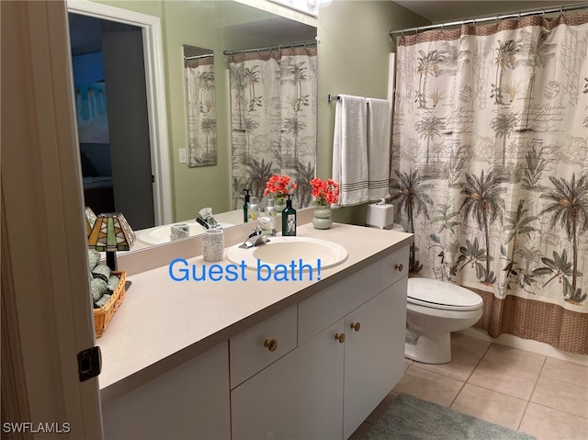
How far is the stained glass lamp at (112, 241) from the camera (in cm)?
129.2
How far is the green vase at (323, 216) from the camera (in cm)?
222.7
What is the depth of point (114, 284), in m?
1.240
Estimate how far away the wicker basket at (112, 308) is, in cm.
108.7
